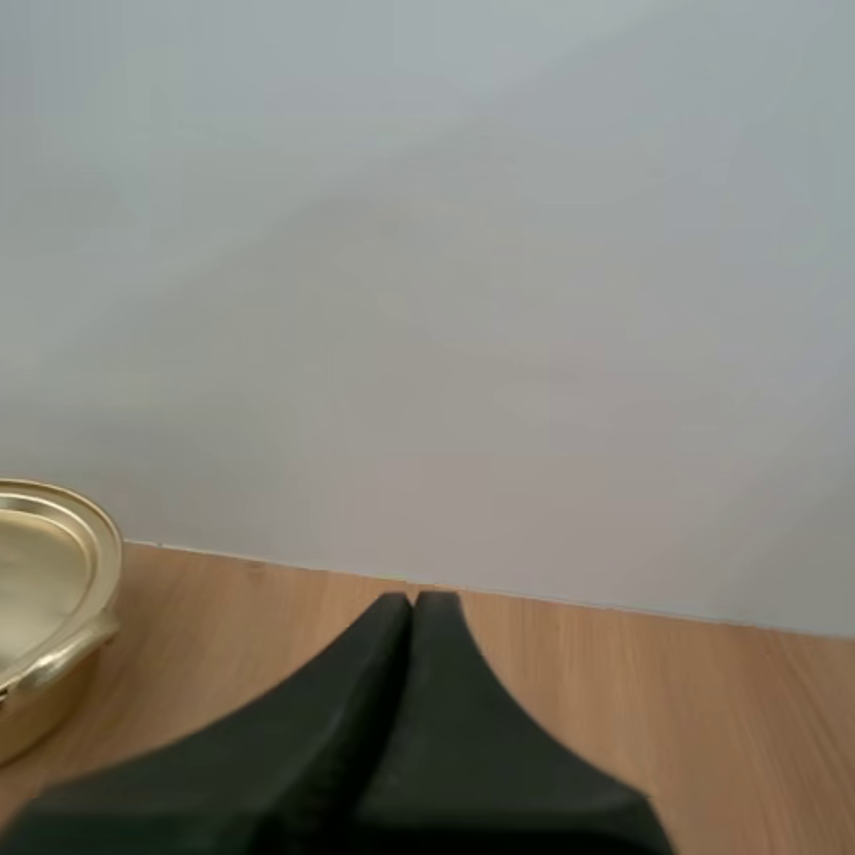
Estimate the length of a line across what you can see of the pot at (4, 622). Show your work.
True size ≈ 15.0 cm
Edge pixels: (22, 481), (22, 756)
Size in pixels = 756 - 481 = 275 px
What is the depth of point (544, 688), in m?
0.433
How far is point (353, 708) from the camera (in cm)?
7.4
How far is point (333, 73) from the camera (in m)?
0.325
